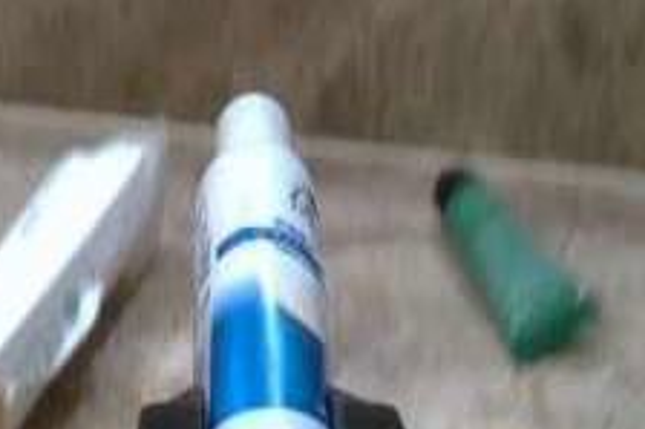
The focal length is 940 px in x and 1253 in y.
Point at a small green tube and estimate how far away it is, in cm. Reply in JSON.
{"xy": [539, 306], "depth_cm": 36.4}
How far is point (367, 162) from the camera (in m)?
0.518
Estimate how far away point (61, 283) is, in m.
0.355
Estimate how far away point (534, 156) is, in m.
0.491
